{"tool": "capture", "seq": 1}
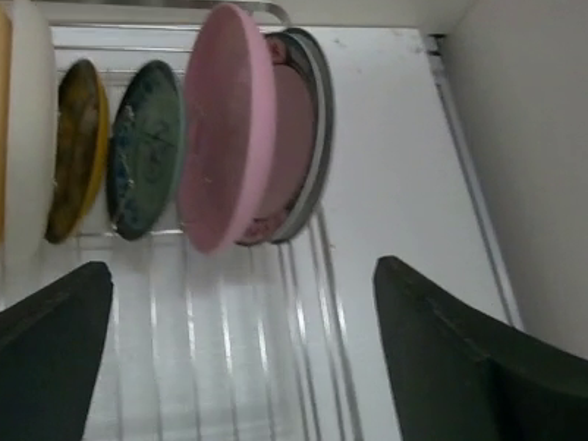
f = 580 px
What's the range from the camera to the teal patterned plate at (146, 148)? Close to 0.450 m.
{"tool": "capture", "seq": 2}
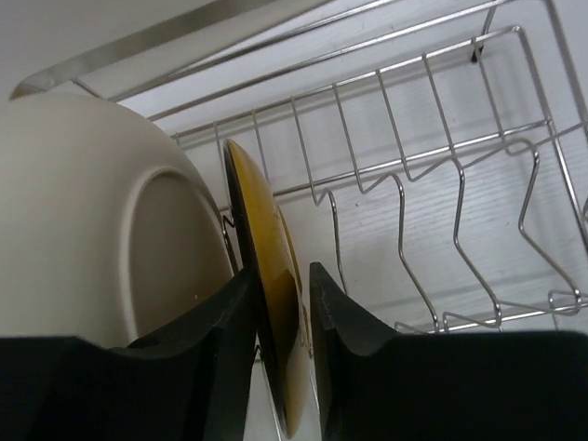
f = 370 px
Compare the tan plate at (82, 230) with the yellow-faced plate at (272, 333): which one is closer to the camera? It looks like the tan plate is nearer.
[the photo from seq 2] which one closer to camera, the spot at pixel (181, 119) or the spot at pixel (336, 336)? It's the spot at pixel (336, 336).
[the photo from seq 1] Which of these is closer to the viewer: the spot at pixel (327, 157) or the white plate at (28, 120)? The nearer one is the white plate at (28, 120).
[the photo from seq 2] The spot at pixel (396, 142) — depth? It's about 0.256 m away.
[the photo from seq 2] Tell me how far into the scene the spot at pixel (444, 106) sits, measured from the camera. 0.251 m from the camera.
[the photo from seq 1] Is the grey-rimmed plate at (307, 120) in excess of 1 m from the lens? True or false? false
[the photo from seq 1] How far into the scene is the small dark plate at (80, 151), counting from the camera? Its depth is about 0.403 m.
